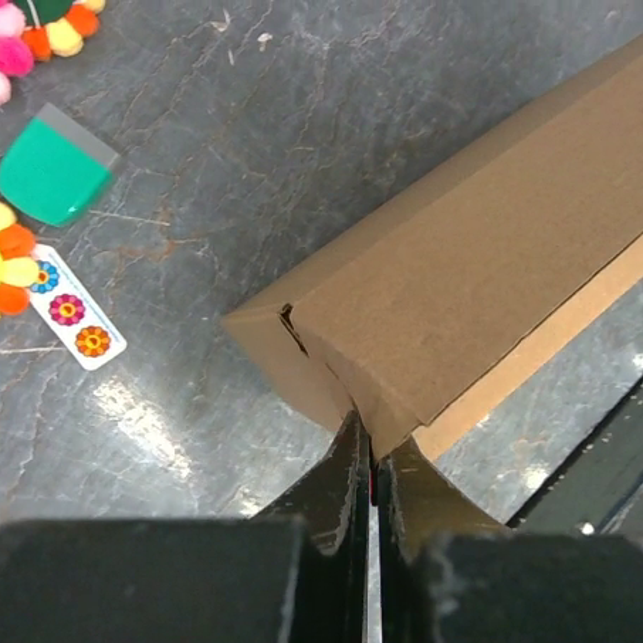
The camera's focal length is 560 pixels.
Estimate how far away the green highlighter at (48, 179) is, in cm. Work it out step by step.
Real size ≈ 5.1 cm
Edges: (24, 212), (86, 130)
Size in the image = √((86 − 24)² + (212 − 130)²) = 103 px
Depth = focal length × real size / size in the image = 560 × 5.1 / 103 = 27.7 cm
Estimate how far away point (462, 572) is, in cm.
3.2
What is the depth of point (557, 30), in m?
0.382
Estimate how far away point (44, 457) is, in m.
0.308
